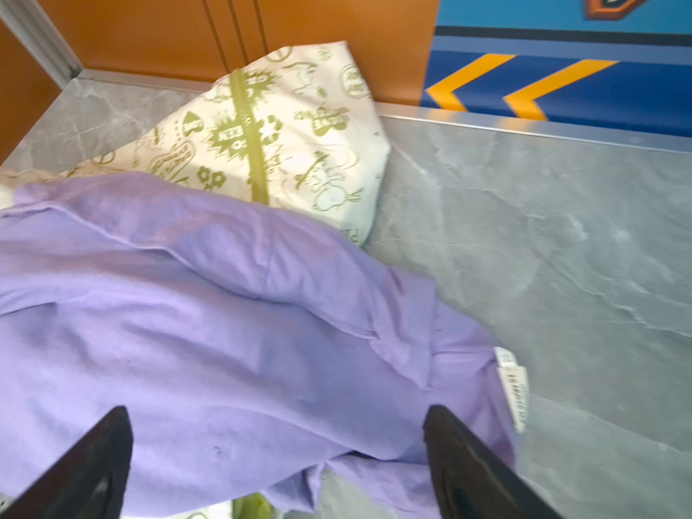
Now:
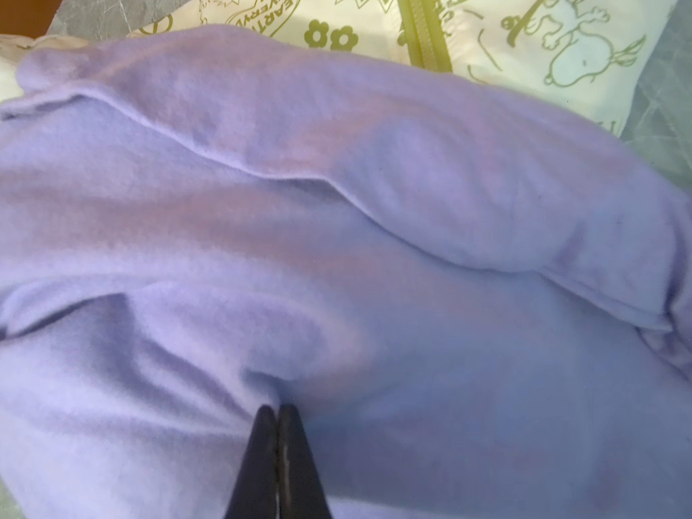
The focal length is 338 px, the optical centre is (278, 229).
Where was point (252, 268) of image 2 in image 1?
[125, 287]
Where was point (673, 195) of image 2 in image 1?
[357, 264]
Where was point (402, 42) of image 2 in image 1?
[249, 182]
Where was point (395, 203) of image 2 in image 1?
[206, 263]
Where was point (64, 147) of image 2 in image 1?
[38, 232]
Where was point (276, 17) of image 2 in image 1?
[181, 161]
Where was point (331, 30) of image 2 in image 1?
[212, 172]
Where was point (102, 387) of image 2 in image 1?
[40, 349]
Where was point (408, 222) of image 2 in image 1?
[212, 272]
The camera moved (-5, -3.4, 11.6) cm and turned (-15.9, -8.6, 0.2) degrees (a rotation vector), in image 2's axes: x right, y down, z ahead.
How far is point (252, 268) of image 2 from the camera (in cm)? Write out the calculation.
Match in image 1: (125, 287)
Lens distortion: small
With the camera's turn undone = (125, 287) rotated by (15.9, 8.6, -0.2) degrees = (184, 192)
Parallax in y = 192 − 268 = -76 px
Pixels from centre = 192 − 229 = -37 px
Depth = (focal length × move down − pixels from centre × move ahead) / parallax = (338 × (-3.4) − (-37) × 11.6) / (-76) = (-1149.2 − (-429.2)) / (-76) = -720 / (-76) = 9.5 cm
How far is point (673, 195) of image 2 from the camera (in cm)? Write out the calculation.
Match in image 1: (357, 264)
Lens distortion: small
With the camera's turn undone = (357, 264) rotated by (15.9, 8.6, -0.2) degrees = (414, 168)
Parallax in x = 414 − 673 = -259 px
Pixels from centre = 414 − 278 = 136 px
Depth = (focal length × move right − pixels from centre × move ahead) / parallax = (338 × (-5) − 136 × 11.6) / (-259) = (-1690 − 1577.6) / (-259) = -3267.6 / (-259) = 12.6 cm
